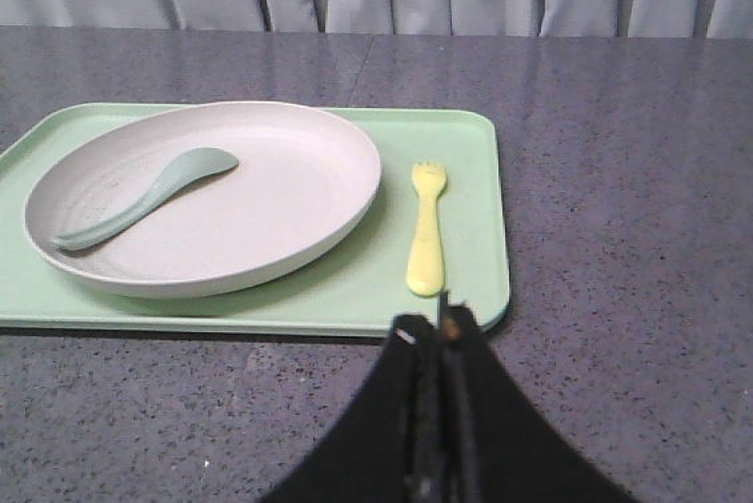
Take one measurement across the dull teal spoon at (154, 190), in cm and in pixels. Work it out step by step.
True size ≈ 13.2 cm
Endpoints: (55, 247), (224, 151)
Size in pixels = √((224 − 55)² + (247 − 151)²) = 194 px
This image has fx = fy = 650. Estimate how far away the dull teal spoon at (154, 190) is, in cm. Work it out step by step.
Depth = focal length × true size / size in pixels = 650 × 13.2 / 194 = 44.2 cm
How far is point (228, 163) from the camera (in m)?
0.486
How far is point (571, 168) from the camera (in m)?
0.504
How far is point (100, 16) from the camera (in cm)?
79.2
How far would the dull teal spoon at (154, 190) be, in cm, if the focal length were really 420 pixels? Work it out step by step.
Depth = focal length × true size / size in pixels = 420 × 13.2 / 194 = 28.6 cm
